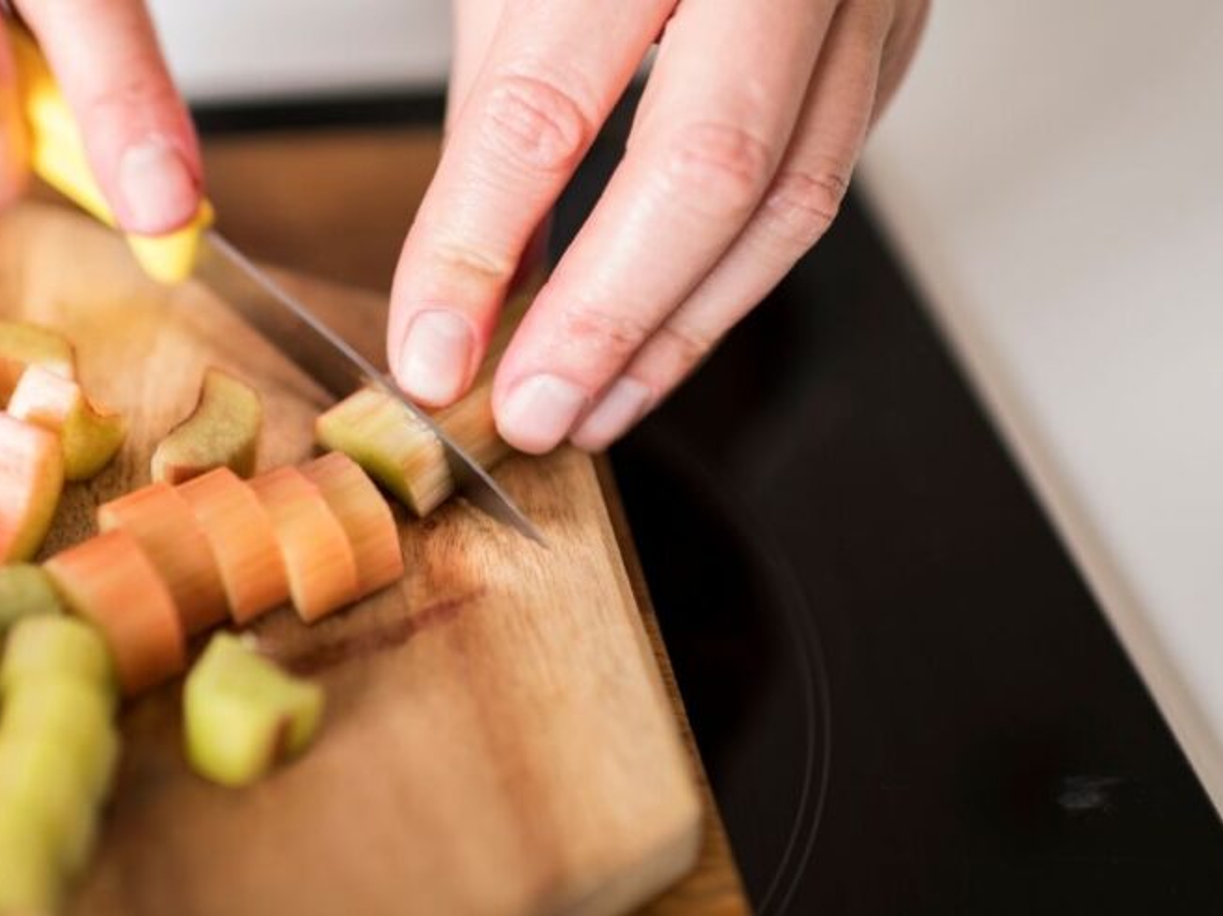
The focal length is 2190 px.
Please report the distance between the lens and the knife seen at [233, 282].
=> 16.0 inches
Estimate the distance that separates the knife seen at [233, 282] and the yellow knife handle seen at [79, 174].
=> 1.4 inches
